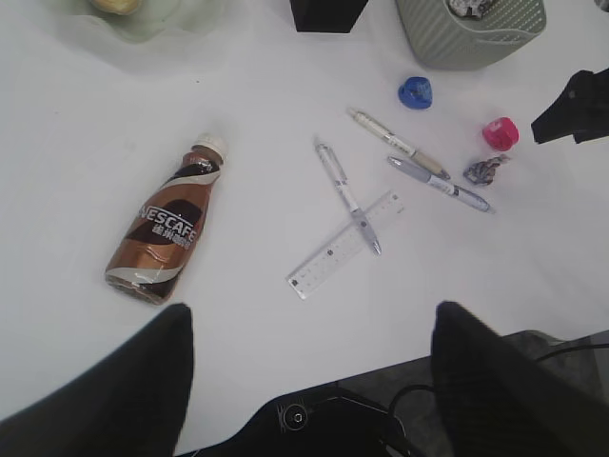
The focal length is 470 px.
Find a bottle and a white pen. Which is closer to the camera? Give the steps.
Bottle: pixel (147, 266), depth ≈ 38.2 cm
White pen: pixel (366, 121), depth ≈ 55.0 cm
Comparison: 38.2 < 55.0
Closer to the camera: bottle
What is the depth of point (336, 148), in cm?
53.5
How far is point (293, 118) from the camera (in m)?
0.529
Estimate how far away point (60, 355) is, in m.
0.397
